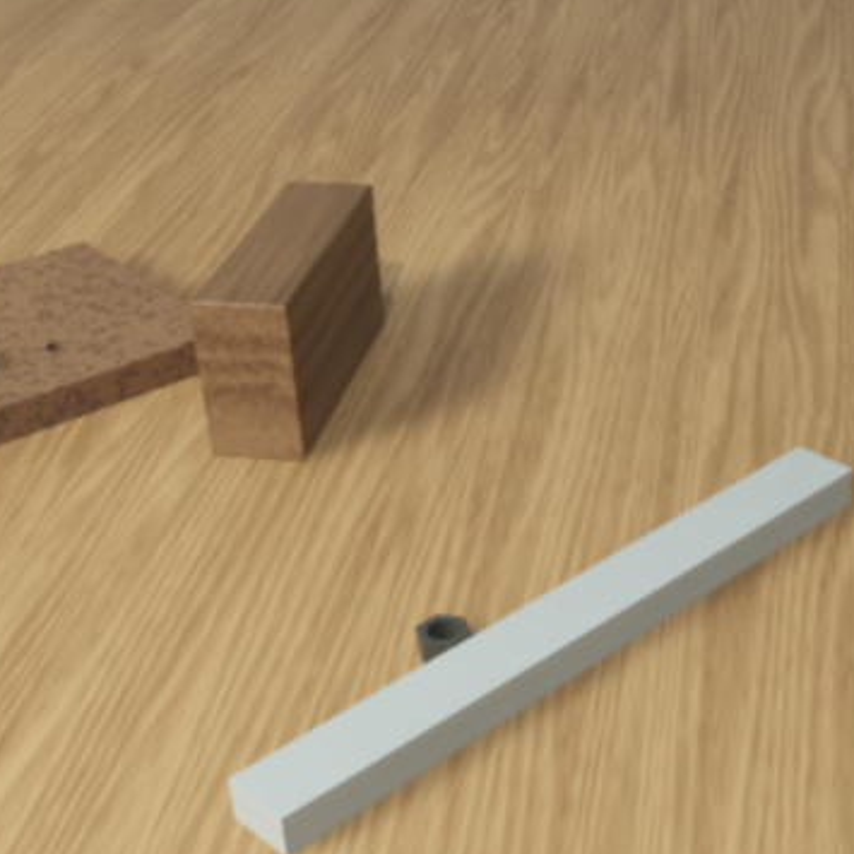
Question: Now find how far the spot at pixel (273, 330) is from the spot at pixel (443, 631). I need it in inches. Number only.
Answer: 4.4

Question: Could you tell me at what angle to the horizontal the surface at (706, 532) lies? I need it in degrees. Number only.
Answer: 0

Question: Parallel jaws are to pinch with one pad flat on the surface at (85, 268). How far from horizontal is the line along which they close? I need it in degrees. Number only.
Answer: 90

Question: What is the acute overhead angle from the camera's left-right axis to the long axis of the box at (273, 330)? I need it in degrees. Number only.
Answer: 76

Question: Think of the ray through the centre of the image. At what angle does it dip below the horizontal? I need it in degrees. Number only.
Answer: 29

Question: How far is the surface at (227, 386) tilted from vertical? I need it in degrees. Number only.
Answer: 0

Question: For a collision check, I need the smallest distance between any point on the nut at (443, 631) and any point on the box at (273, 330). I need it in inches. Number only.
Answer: 3.9

